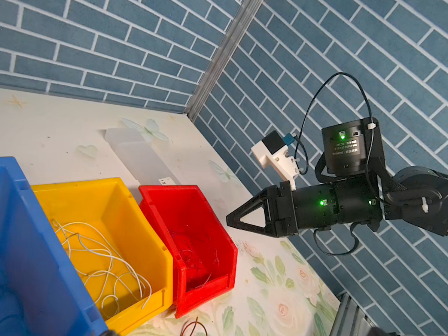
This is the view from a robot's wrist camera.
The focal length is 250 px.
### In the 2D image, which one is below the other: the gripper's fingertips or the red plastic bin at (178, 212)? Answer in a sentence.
In the 2D image, the gripper's fingertips are below the red plastic bin at (178, 212).

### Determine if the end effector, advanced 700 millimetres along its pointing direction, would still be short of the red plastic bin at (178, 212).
no

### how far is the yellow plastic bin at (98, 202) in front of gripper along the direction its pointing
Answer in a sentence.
The along-axis distance from the fingertips to the yellow plastic bin at (98, 202) works out to 0.245 metres.

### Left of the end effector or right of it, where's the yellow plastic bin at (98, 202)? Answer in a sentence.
Measured against the claw, the yellow plastic bin at (98, 202) lies left.

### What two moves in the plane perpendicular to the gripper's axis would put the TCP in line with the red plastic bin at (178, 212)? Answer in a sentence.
To center the red plastic bin at (178, 212) on the tool axis, the gripper moves 0.115 metres left and 0.155 metres down.

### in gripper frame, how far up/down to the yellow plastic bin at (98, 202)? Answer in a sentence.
In the end effector's frame, the vertical correction needed to align with the yellow plastic bin at (98, 202) is 0.086 metres down.

